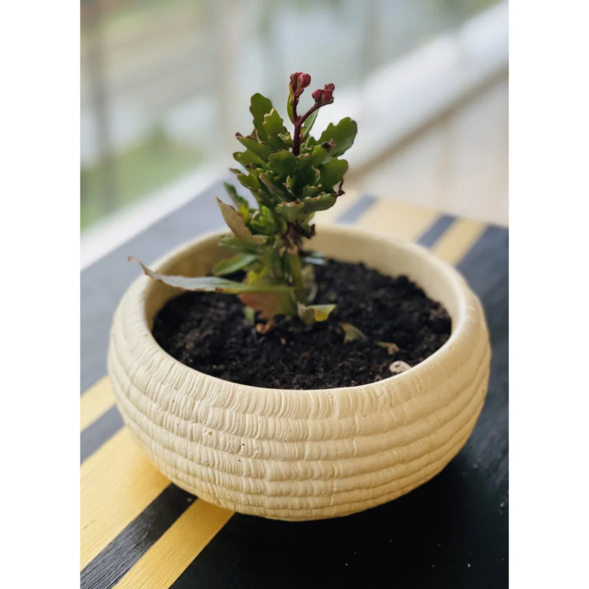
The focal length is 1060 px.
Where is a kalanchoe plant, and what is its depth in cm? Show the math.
Location: (278, 209)
Edge pixels: (250, 316), (309, 75)
Span in the image = √((309 − 250)² + (316 − 75)²) = 248 px
Real span ≈ 11.4 cm
Depth = focal length × real span ÷ span in the image = 1060 × 11.4 ÷ 248 = 48.7 cm
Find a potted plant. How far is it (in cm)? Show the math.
Location: (297, 344)
Edge pixels: (254, 97), (329, 515)
Span in the image = √((329 − 254)² + (515 − 97)²) = 425 px
Real span ≈ 19.5 cm
Depth = focal length × real span ÷ span in the image = 1060 × 19.5 ÷ 425 = 48.6 cm
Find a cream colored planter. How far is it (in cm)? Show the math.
Location: (301, 423)
Edge pixels: (120, 409), (486, 391)
Span in the image = √((486 − 120)² + (409 − 391)²) = 366 px
Real span ≈ 16.0 cm
Depth = focal length × real span ÷ span in the image = 1060 × 16.0 ÷ 366 = 46.3 cm
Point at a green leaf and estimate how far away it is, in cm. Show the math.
Location: (212, 284)
Edge pixels: (129, 260), (291, 291)
Span in the image = √((291 − 129)² + (291 − 260)²) = 165 px
Real span ≈ 7.8 cm
Depth = focal length × real span ÷ span in the image = 1060 × 7.8 ÷ 165 = 50.1 cm
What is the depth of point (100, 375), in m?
0.60
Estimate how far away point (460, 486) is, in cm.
52.7
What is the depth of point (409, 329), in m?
0.53
